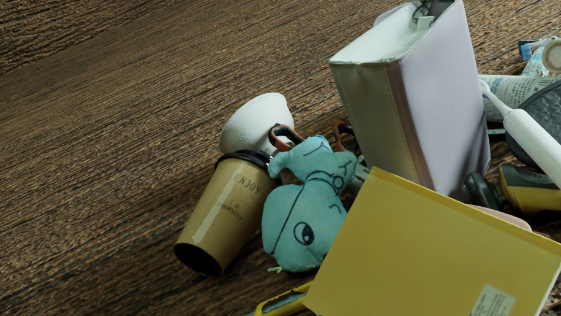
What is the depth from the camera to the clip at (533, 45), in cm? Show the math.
Edge pixels: (523, 60), (556, 36)
Physical span parallel to the image plane: about 5.9 cm
Span in the image = sqrt((556 - 523)^2 + (60 - 36)^2) = 41 px
Focal length: about 560 px
Depth = focal length * physical span / span in the image = 560 * 5.9 / 41 = 80.6 cm
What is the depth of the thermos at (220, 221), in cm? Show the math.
Edge pixels: (260, 150), (197, 272)
Physical span parallel to the image plane: about 15.9 cm
Span in the image = sqrt((260 - 197)^2 + (272 - 150)^2) = 137 px
Depth = focal length * physical span / span in the image = 560 * 15.9 / 137 = 65.0 cm
